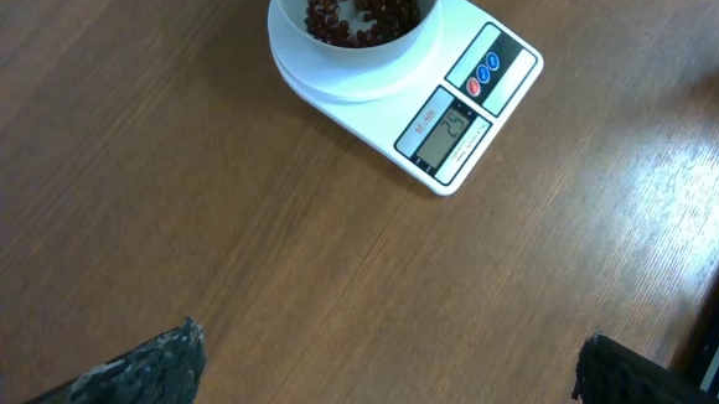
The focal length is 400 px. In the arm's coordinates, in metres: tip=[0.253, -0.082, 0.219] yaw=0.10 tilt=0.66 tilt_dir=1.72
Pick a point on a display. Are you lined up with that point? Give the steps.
Display: pixel (450, 129)
Spot straight below the gripper: (407, 311)
Offset right in the picture ≈ 0.035 m
Offset up in the picture ≈ 0.146 m
Picture right, in the arm's axes = (cos(yaw), sin(yaw)) = (cos(0.10), sin(0.10)) = (0.995, 0.100)
Picture up, in the arm's axes = (-sin(yaw), cos(yaw)) = (-0.100, 0.995)
Move = offset right × picture right + offset up × picture up = 0.035 × (0.995, 0.100) + 0.146 × (-0.100, 0.995) = (0.020, 0.149) m
Goal = tip + move = (0.253, -0.082) + (0.020, 0.149) = (0.273, 0.067) m
Length of the move = √(0.020² + 0.149²) = 0.150 m
Lined up (within 0.02 m)? 0.150 ≥ 0.02, so no
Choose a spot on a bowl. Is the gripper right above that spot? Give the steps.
Bowl: pixel (384, 53)
Spot straight below the gripper: (407, 311)
Offset right in the picture ≈ -0.017 m
Offset up in the picture ≈ 0.185 m
Picture right, in the arm's axes = (cos(yaw), sin(yaw)) = (cos(0.10), sin(0.10)) = (0.995, 0.100)
Picture up, in the arm's axes = (-sin(yaw), cos(yaw)) = (-0.100, 0.995)
Move = offset right × picture right + offset up × picture up = -0.017 × (0.995, 0.100) + 0.185 × (-0.100, 0.995) = (-0.035, 0.182) m
Goal = tip + move = (0.253, -0.082) + (-0.035, 0.182) = (0.218, 0.100) m
Length of the move = √((-0.035)² + 0.182²) = 0.185 m
Lined up (within 0.02 m)? 0.185 ≥ 0.02, so no
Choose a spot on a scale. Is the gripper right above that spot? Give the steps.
Scale: pixel (428, 104)
Spot straight below the gripper: (407, 311)
Offset right in the picture ≈ 0.017 m
Offset up in the picture ≈ 0.166 m
Picture right, in the arm's axes = (cos(yaw), sin(yaw)) = (cos(0.10), sin(0.10)) = (0.995, 0.100)
Picture up, in the arm's axes = (-sin(yaw), cos(yaw)) = (-0.100, 0.995)
Move = offset right × picture right + offset up × picture up = 0.017 × (0.995, 0.100) + 0.166 × (-0.100, 0.995) = (0.000, 0.167) m
Goal = tip + move = (0.253, -0.082) + (0.000, 0.167) = (0.253, 0.085) m
Length of the move = √(0.000² + 0.167²) = 0.167 m
Lined up (within 0.02 m)? 0.167 ≥ 0.02, so no
